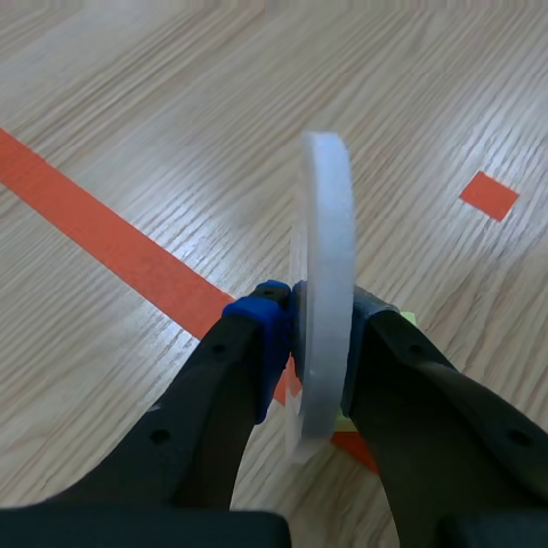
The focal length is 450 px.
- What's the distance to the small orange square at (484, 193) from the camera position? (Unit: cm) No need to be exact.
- It's roughly 18 centimeters from the lens.
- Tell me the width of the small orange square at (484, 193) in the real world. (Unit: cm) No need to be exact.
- It's about 2 centimeters across.
